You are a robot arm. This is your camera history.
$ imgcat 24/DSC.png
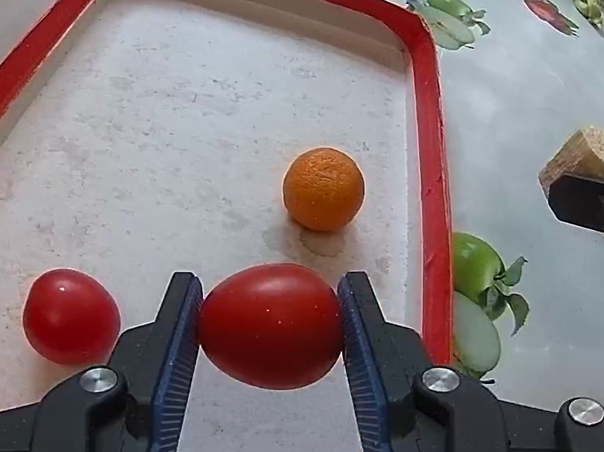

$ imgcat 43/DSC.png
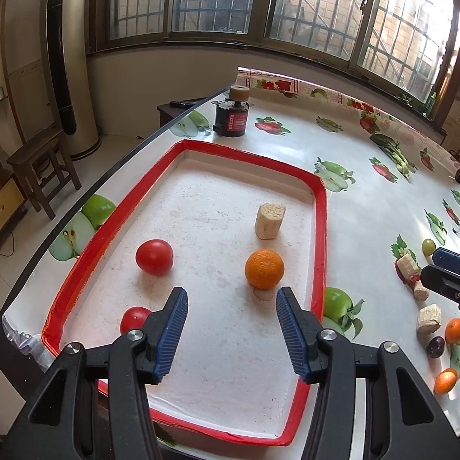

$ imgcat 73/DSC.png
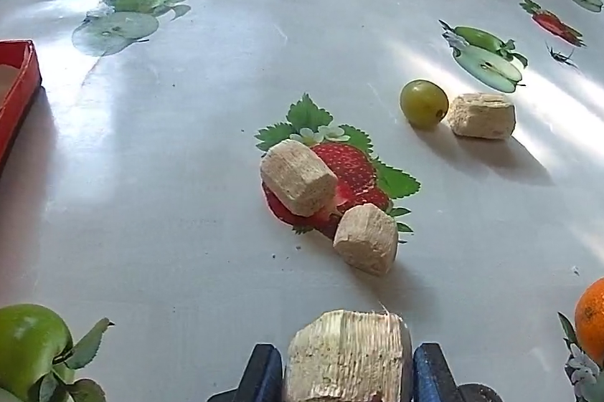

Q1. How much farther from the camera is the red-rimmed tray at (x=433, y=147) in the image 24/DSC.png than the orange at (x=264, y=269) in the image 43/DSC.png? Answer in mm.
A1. 56 mm.

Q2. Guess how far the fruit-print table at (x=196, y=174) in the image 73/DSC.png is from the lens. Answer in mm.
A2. 191 mm.

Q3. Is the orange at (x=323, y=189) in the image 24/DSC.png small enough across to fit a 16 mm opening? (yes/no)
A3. No.

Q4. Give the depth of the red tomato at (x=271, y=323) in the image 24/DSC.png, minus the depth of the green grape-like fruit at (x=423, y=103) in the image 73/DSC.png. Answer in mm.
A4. -124 mm.

